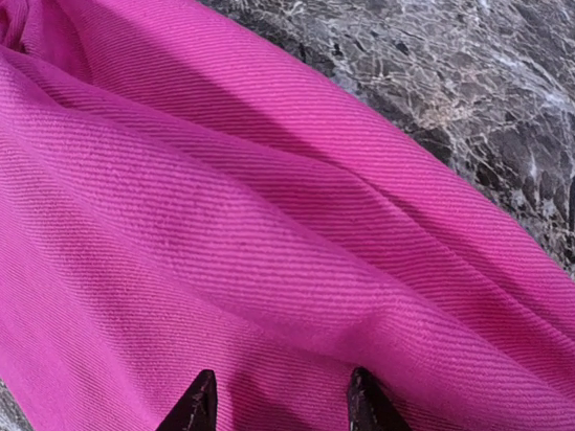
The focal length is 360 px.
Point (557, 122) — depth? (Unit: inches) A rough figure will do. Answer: 3
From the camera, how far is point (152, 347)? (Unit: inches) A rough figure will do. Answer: 4
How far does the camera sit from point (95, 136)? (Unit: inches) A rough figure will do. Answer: 3
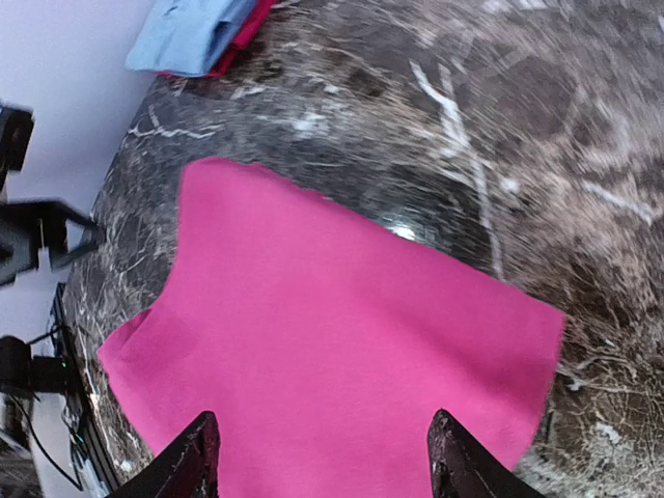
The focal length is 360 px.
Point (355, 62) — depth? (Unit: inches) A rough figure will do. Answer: 10
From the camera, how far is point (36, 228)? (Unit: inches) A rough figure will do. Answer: 10
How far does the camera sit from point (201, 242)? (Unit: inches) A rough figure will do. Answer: 10
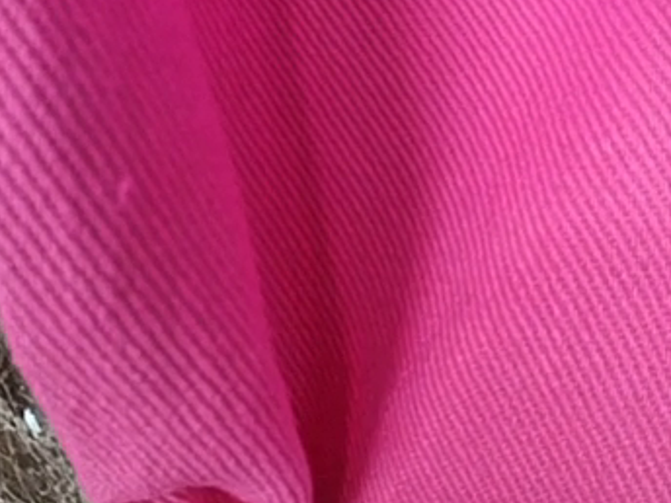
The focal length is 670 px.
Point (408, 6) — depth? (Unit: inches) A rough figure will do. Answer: 3
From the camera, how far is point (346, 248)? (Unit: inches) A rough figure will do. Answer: 4
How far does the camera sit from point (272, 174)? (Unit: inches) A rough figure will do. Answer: 3
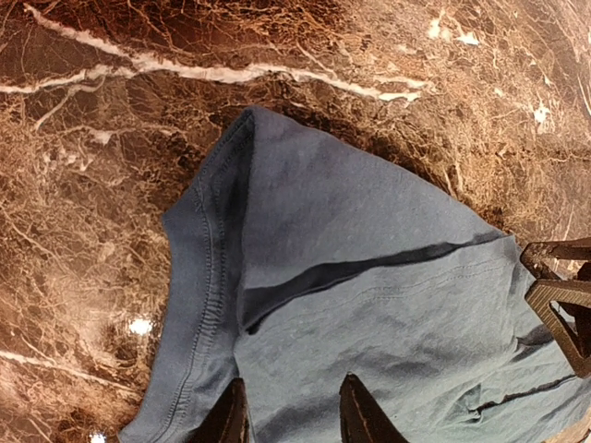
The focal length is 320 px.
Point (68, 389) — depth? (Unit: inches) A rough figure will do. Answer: 6
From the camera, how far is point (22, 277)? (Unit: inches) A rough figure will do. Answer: 5
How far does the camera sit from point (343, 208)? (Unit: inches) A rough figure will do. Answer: 5
